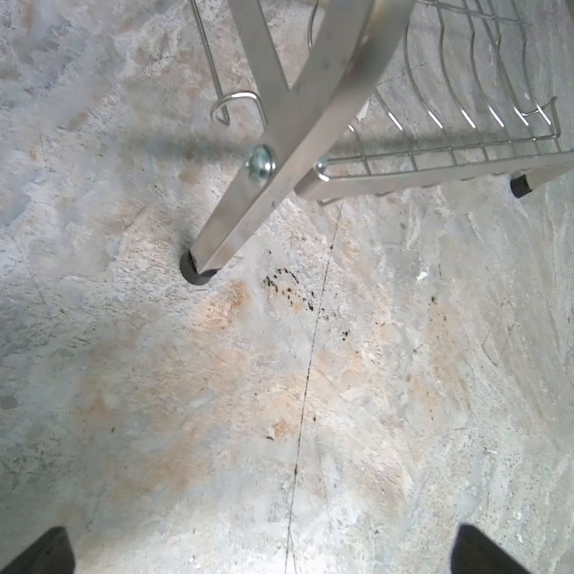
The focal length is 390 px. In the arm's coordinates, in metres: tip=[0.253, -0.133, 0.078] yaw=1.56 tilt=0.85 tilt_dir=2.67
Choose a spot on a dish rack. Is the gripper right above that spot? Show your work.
Dish rack: pixel (396, 96)
Going straight down, the gripper lands at: (175, 501)
Gap right in the image ≈ 0.148 m
Gap up in the image ≈ 0.242 m
Image right, in the arm's axes = (cos(yaw), sin(yaw)) = (cos(1.56), sin(1.56)) = (0.011, 1.000)
Image up, in the arm's axes = (-sin(yaw), cos(yaw)) = (-1.000, 0.011)
Move = gap right × image right + gap up × image up = 0.148 × (0.011, 1.000) + 0.242 × (-1.000, 0.011) = (-0.240, 0.151) m
New position = tip + move = (0.253, -0.133) + (-0.240, 0.151) = (0.013, 0.018) m
Distance to move = √((-0.240)² + 0.151²) = 0.284 m
Lined up (within 0.02 m)? 0.284 ≥ 0.02, so no
